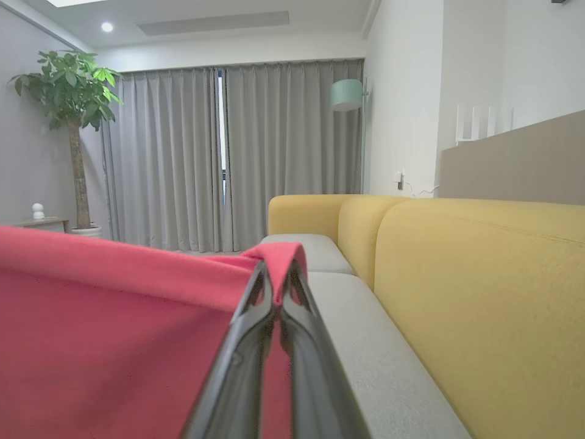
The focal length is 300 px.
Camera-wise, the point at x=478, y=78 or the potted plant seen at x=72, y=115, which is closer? point at x=478, y=78
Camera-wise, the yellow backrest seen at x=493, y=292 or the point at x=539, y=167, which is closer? yellow backrest seen at x=493, y=292
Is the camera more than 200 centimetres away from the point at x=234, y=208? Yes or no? Yes
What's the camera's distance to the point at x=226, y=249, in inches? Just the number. 131.5
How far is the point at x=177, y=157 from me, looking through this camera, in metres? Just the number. 3.371
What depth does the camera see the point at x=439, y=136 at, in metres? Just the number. 1.436
